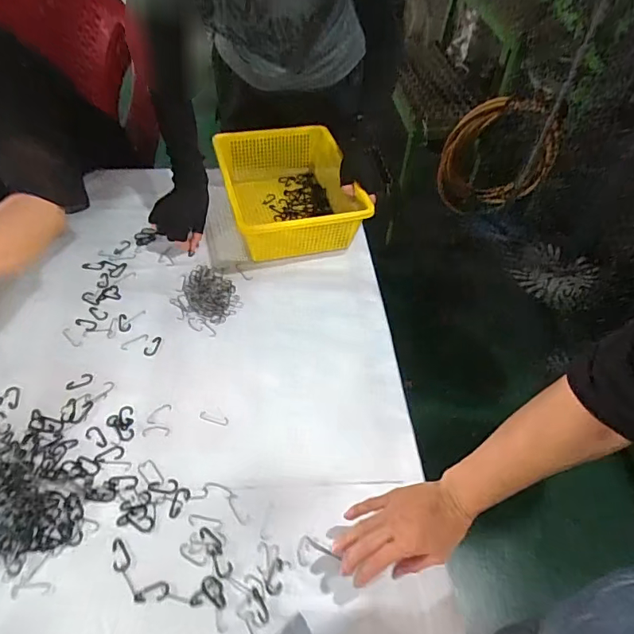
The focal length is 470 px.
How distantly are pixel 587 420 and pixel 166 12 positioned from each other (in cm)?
94.9

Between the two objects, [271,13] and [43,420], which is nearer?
[43,420]

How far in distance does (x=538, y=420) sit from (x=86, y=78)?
1460 mm

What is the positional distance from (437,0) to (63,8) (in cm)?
127.3

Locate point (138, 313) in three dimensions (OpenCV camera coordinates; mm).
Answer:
(-289, -5, 764)

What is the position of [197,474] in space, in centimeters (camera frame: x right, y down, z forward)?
(-15.4, 20.4, 61.0)

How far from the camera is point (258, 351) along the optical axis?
744 mm

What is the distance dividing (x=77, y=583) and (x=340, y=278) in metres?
0.582

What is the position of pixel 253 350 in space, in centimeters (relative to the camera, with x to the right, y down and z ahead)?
(-10.0, 5.3, 74.4)

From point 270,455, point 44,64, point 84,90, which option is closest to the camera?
point 270,455

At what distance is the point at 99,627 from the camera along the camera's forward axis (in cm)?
50.1

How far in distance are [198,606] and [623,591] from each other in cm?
43.0

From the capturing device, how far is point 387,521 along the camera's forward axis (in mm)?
508

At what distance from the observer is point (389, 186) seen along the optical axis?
5.464 feet

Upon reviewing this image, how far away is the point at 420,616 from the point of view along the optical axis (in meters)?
0.529

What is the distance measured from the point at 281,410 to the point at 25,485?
0.333 meters

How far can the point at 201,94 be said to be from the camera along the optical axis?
110.4cm

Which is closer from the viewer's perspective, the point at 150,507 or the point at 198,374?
the point at 150,507

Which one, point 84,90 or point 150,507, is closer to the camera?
point 150,507

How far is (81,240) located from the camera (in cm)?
87.6

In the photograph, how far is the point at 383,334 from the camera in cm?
77.5

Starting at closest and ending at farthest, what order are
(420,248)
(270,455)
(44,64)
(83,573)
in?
(83,573) < (270,455) < (44,64) < (420,248)

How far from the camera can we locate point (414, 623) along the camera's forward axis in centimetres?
52.4
